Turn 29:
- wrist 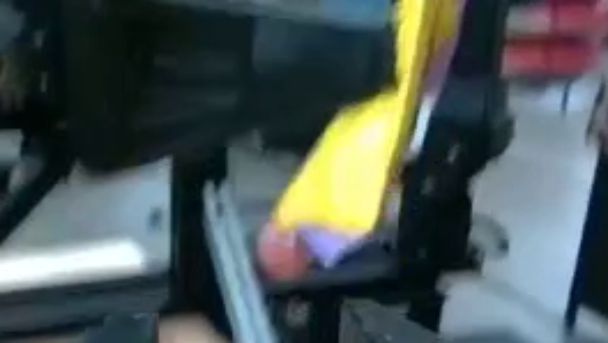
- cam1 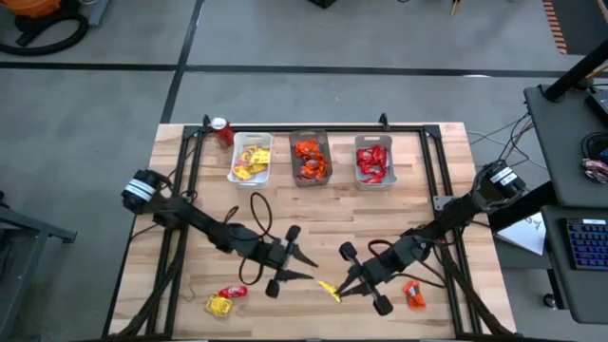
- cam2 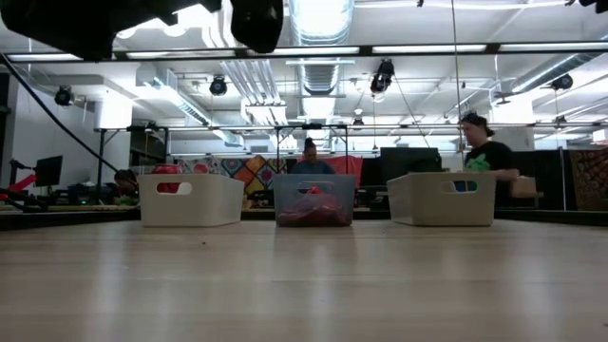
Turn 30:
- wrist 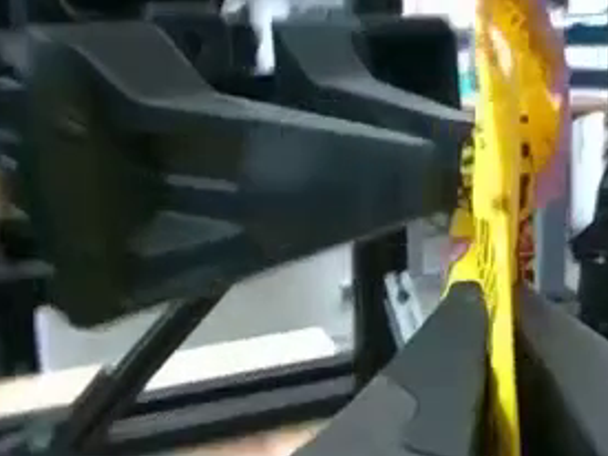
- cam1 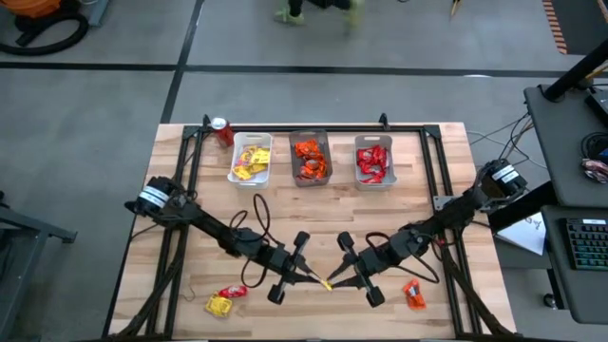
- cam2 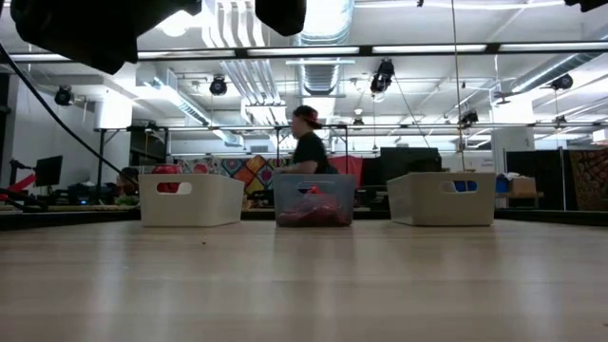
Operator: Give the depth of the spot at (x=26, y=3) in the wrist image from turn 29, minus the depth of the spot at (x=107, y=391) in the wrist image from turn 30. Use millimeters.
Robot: -347
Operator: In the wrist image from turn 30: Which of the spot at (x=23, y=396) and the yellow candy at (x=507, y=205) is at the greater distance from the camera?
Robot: spot at (x=23, y=396)
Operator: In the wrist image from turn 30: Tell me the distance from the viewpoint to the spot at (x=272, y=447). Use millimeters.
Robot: 523
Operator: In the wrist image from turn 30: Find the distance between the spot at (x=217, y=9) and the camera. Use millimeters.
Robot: 202
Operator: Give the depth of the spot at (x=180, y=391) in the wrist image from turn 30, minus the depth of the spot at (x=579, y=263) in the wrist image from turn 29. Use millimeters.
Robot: -2024
